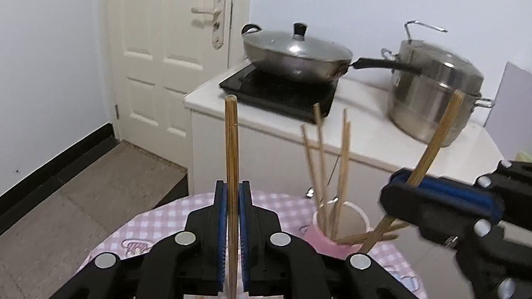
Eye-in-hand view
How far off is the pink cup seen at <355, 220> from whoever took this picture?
31.9 centimeters

